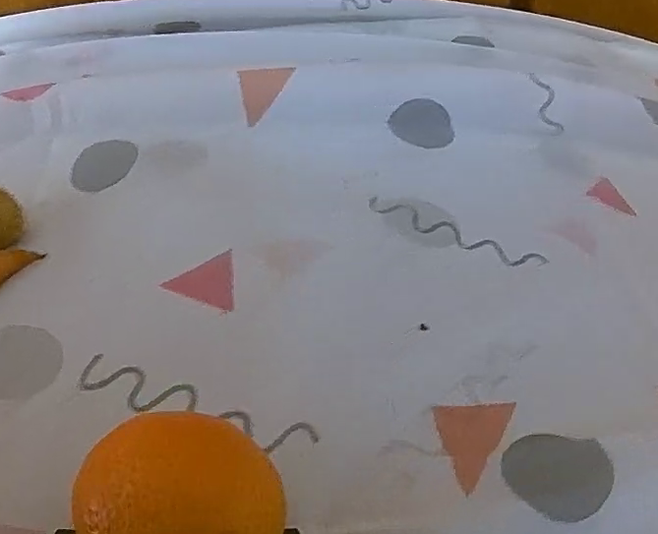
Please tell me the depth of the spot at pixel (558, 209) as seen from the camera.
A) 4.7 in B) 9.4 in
B
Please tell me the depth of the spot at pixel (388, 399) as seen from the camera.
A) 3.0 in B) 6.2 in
B
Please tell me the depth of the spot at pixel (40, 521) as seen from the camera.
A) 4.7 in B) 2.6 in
A
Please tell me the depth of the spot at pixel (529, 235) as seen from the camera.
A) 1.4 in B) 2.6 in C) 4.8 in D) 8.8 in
D
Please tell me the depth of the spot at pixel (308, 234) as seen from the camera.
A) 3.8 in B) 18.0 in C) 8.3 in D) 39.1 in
C
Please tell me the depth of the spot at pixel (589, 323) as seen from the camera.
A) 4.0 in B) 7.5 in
B
